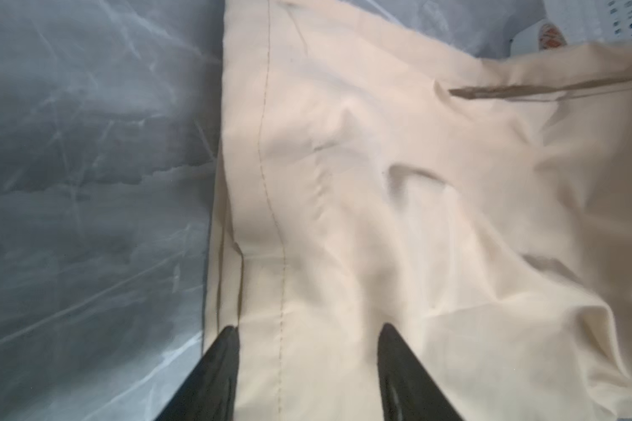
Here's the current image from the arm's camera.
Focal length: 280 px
(1) Robot, how far are your fingertips from the beige cloth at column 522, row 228? (Unit: cm) No need to be exact. Use a full sentence.
Solution: Distance from the claw tips to the beige cloth is estimated at 22 cm.
